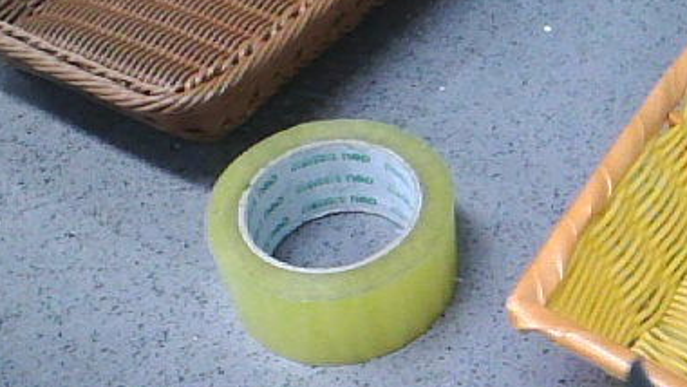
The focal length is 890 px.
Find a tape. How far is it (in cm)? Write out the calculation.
Position in the image: (349, 313)
Edge pixels: (211, 248), (455, 235)
Apparent size = sqrt((455 - 211)^2 + (248 - 235)^2) = 244 px
Actual size ≈ 10.5 cm
Depth = focal length * actual size / apparent size = 890 * 10.5 / 244 = 38.3 cm
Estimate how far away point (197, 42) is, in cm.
53.6
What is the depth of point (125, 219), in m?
0.46
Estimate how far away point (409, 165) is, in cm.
41.0
